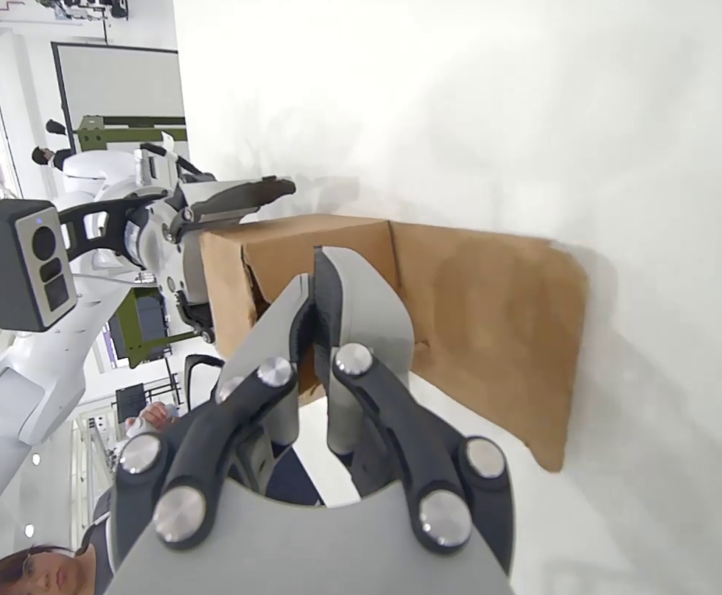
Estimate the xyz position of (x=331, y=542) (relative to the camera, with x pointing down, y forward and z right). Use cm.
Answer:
(3.9, 5.7, -0.5)

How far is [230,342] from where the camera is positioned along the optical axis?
188 millimetres

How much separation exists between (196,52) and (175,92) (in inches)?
49.84

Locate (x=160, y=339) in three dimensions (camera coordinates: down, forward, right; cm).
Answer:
(12.7, 102.4, -62.3)

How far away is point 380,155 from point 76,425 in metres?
7.644

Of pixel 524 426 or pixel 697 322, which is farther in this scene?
pixel 524 426

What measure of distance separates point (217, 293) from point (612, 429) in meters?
0.178

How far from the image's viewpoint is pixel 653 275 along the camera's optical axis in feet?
0.306

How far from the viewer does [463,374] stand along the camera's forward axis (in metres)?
0.161

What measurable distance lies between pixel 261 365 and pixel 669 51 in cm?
12.1

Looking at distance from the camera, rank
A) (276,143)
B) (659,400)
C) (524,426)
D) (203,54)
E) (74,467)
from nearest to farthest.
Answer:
1. (659,400)
2. (524,426)
3. (276,143)
4. (203,54)
5. (74,467)

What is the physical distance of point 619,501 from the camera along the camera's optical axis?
116mm

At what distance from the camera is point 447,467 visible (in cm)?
6.8

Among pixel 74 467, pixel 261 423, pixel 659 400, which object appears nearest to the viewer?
pixel 261 423

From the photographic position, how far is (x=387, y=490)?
0.065 metres

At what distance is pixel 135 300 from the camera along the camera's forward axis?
3.247ft

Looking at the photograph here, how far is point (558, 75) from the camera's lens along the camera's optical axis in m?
0.096

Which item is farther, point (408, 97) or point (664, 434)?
point (408, 97)

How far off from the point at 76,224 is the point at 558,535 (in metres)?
0.306

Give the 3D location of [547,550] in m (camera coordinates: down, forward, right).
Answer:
(0.101, 0.146, 0.074)

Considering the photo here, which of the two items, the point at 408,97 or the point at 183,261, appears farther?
the point at 183,261

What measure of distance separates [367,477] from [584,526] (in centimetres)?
9.7

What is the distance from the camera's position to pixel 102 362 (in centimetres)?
538.6
